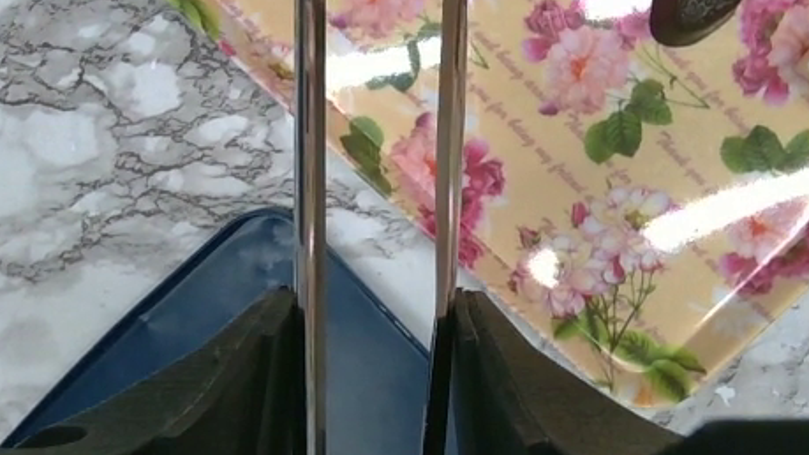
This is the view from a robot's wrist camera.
in the photo, which way should the gripper shift sideways to get in line with the floral tray at (661,193)? -> right
Is a 40 millimetres forward movement of the gripper going to undershoot the floral tray at (661,193) with the fingertips? Return a boolean. -> True
